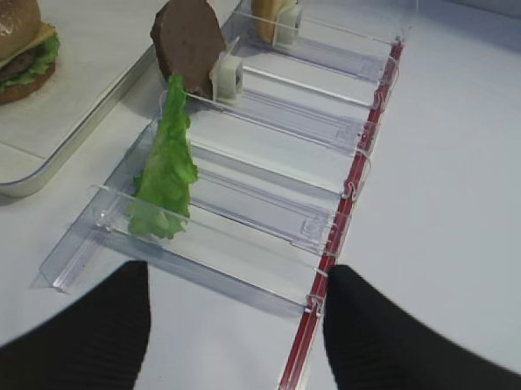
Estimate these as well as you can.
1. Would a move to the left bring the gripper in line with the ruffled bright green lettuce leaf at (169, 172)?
Yes
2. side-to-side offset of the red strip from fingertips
Right 3.2 cm
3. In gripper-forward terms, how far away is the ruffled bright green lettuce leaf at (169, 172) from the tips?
About 15.5 cm
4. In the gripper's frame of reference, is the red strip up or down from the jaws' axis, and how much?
Down 13.5 cm
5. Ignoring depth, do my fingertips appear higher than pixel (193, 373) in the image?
Yes
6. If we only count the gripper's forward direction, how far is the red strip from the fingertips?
About 10.3 cm
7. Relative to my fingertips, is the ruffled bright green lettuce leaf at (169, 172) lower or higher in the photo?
Higher
